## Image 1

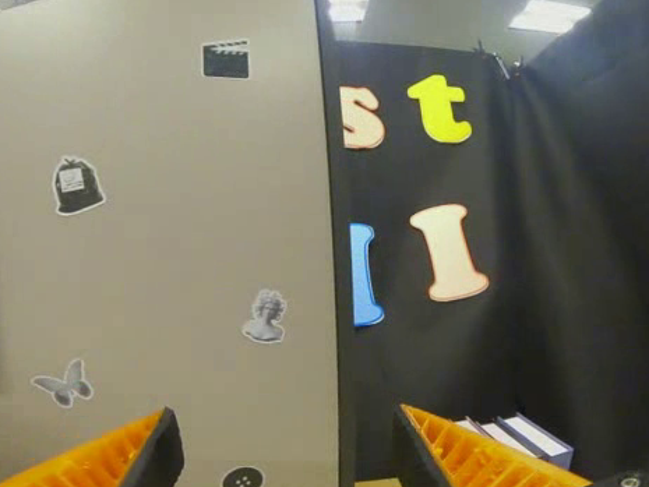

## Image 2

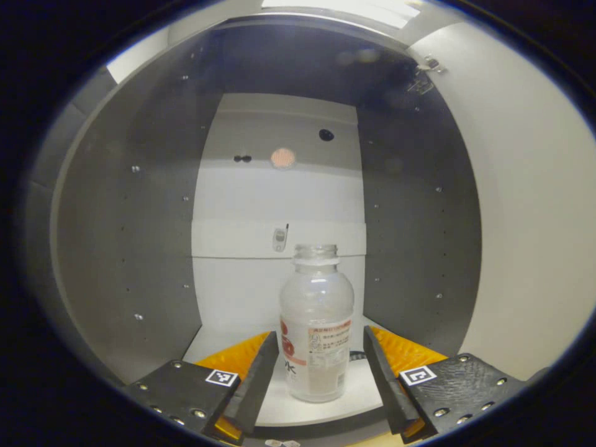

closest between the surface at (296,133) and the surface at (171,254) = the surface at (171,254)
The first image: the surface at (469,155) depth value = 51 inches
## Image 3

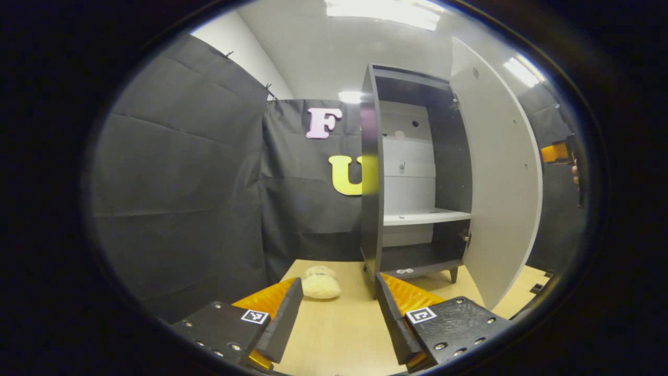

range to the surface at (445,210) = 24 inches
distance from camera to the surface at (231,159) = 32 inches
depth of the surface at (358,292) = 21 inches
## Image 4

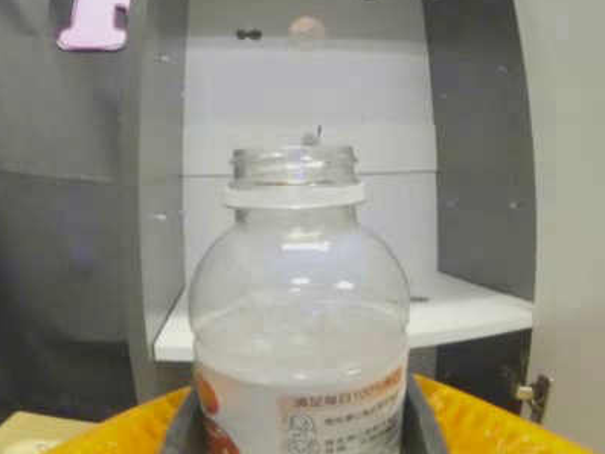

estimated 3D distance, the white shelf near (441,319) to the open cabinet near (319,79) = 16 inches
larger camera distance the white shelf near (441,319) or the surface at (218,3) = the surface at (218,3)
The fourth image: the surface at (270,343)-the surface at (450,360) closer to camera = the surface at (270,343)
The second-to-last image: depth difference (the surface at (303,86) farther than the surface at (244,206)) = 64 inches
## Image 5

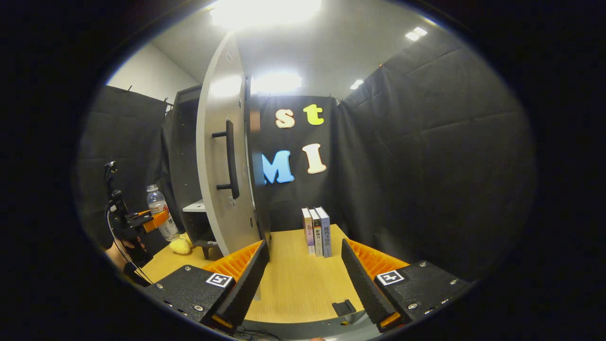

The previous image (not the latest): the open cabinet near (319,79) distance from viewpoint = 26 inches
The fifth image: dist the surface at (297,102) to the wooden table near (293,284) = 61 inches
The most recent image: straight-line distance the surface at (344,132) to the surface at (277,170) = 28 inches
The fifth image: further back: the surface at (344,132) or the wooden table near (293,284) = the surface at (344,132)
